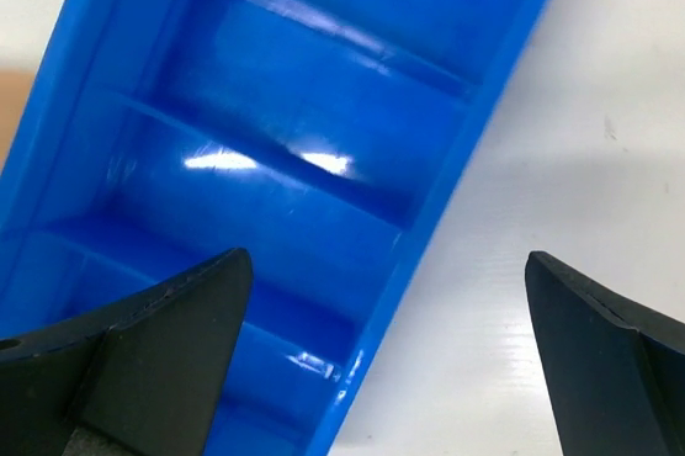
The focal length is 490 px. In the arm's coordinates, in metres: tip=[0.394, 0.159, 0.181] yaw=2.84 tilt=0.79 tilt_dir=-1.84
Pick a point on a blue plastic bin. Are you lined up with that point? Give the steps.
Blue plastic bin: pixel (272, 80)
Where the gripper would land, going straight down: (403, 216)
Gap right in the picture ≈ -0.083 m
Gap up in the picture ≈ 0.081 m
Picture right, in the arm's axes = (cos(yaw), sin(yaw)) = (cos(2.84), sin(2.84)) = (-0.955, 0.297)
Picture up, in the arm's axes = (-sin(yaw), cos(yaw)) = (-0.297, -0.955)
Move = gap right * picture right + gap up * picture up = -0.083 * (-0.955, 0.297) + 0.081 * (-0.297, -0.955) = (0.055, -0.102) m
New position = tip + move = (0.394, 0.159) + (0.055, -0.102) = (0.449, 0.057) m
Distance to move = sqrt(0.055^2 + (-0.102)^2) = 0.116 m
Lined up (within 0.02 m)? 0.116 >= 0.02, so no
